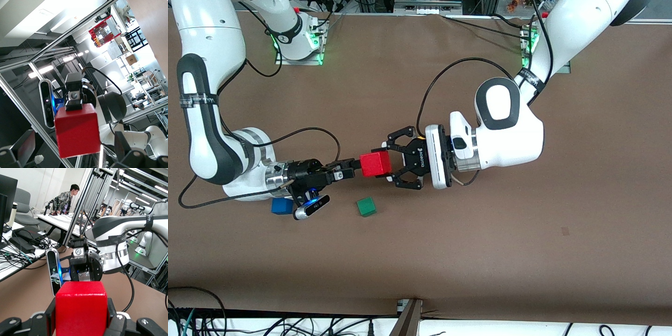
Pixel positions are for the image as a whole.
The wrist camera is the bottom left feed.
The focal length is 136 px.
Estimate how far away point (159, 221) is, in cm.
37.0
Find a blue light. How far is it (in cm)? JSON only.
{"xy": [60, 272], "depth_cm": 30.9}
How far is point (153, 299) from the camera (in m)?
1.146
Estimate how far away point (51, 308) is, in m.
0.133
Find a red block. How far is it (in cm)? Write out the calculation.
Pixel: (81, 308)
Endpoints: (55, 308), (107, 308)
Size in pixels = 107 - 55 = 52 px
Physical size ~ 4.9 cm
Distance = focal length * physical size / size in pixels = 136 * 4.9 / 52 = 12.8 cm
